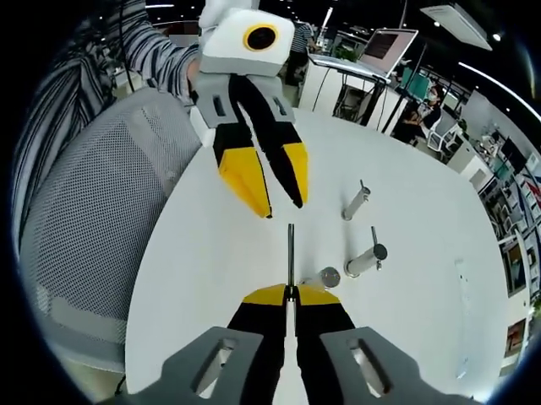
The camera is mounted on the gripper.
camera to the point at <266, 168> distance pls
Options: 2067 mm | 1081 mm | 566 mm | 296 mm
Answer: 296 mm
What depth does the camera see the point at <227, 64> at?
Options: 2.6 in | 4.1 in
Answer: 4.1 in
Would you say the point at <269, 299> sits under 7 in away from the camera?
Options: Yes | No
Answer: Yes
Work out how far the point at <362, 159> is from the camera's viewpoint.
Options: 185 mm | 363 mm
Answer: 363 mm
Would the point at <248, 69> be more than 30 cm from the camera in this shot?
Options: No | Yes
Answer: No
